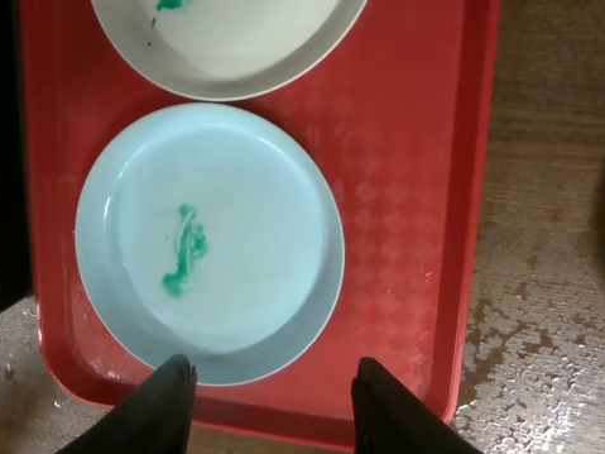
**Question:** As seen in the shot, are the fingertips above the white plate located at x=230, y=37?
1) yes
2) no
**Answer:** 2

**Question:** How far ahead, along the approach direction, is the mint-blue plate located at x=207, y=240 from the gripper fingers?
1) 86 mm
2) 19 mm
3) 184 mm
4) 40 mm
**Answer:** 3

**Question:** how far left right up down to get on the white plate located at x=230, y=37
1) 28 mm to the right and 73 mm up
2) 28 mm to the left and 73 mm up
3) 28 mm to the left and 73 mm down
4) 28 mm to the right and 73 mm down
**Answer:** 2

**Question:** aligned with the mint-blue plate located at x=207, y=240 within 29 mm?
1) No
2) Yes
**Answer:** 1

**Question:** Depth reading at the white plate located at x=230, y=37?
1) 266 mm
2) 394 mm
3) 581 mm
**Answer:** 1

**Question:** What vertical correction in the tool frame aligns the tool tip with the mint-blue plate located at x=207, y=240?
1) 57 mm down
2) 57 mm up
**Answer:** 1

